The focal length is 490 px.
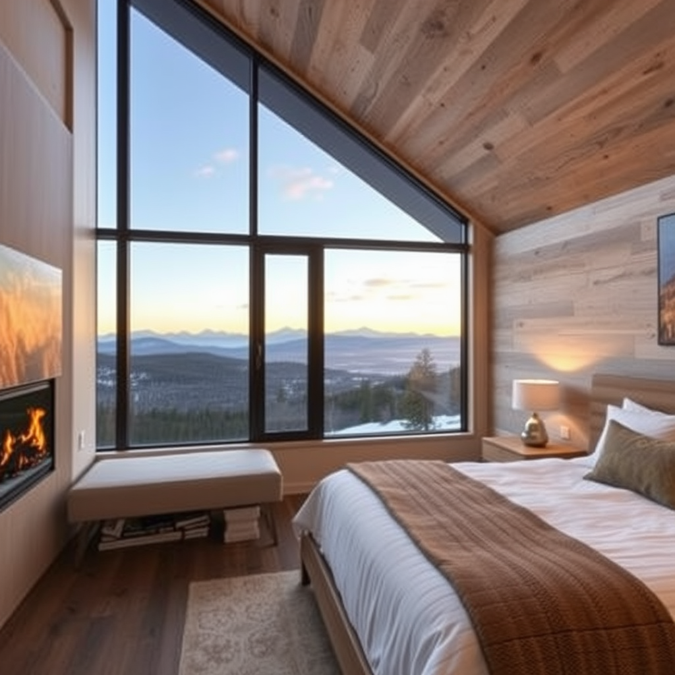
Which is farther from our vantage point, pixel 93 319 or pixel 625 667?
pixel 93 319

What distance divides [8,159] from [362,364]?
3.07 meters

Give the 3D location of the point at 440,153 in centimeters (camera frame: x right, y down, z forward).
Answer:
(83, -150, 402)

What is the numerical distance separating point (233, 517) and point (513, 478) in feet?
5.87

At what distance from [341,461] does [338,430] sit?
281 mm

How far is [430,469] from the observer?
248cm

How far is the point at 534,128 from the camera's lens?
10.4 ft

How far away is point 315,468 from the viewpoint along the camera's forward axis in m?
4.26

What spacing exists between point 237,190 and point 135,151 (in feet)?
2.78

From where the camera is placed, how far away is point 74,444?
315 cm

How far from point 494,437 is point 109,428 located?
321cm

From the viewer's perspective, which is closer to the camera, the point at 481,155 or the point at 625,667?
the point at 625,667

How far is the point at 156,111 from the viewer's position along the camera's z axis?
4023mm

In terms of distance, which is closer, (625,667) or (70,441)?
(625,667)

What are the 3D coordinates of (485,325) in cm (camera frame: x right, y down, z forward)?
(141, -12, 472)

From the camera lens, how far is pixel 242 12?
3889 millimetres

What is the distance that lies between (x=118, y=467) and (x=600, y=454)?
293cm

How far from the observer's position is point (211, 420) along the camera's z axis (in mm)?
4164

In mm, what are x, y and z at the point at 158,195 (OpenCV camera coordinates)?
(-1459, -1158, 4027)

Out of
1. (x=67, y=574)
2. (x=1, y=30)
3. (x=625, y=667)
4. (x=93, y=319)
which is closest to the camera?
(x=625, y=667)

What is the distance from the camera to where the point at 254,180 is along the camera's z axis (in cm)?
421

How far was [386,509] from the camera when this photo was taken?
1936mm

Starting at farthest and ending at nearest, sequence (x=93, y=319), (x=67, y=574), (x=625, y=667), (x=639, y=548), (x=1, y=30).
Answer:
(x=93, y=319)
(x=67, y=574)
(x=1, y=30)
(x=639, y=548)
(x=625, y=667)
